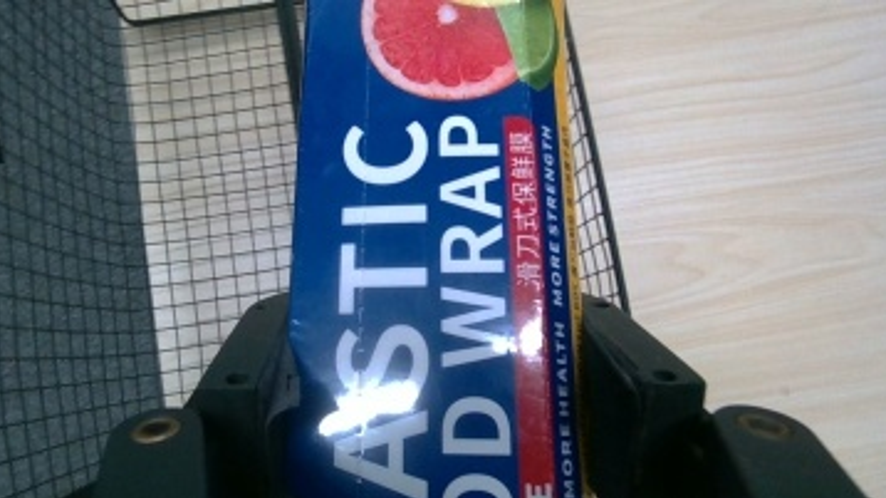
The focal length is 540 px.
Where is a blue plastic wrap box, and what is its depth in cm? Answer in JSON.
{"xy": [434, 249], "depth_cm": 8.7}
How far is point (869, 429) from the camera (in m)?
0.35
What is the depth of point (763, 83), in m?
0.38
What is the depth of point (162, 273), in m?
0.36
